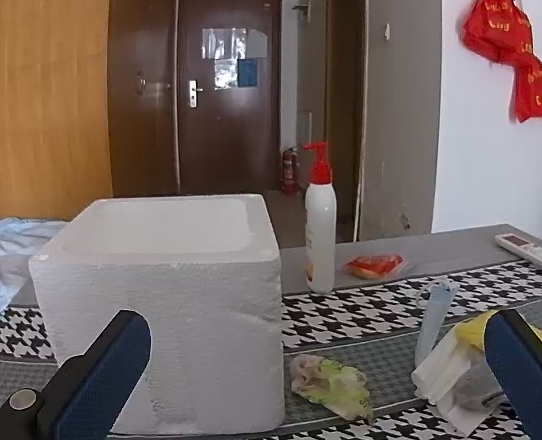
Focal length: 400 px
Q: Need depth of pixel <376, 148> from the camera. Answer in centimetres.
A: Approximately 208.5 cm.
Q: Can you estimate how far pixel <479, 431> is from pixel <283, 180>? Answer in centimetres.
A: approx 370.6 cm
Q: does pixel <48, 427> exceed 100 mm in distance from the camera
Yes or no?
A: No
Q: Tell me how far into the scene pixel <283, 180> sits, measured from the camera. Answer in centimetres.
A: Its depth is about 393.7 cm.
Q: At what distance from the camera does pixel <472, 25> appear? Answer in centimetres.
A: Estimated at 125.1 cm.
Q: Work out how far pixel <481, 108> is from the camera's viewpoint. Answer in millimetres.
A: About 1442 mm from the camera.
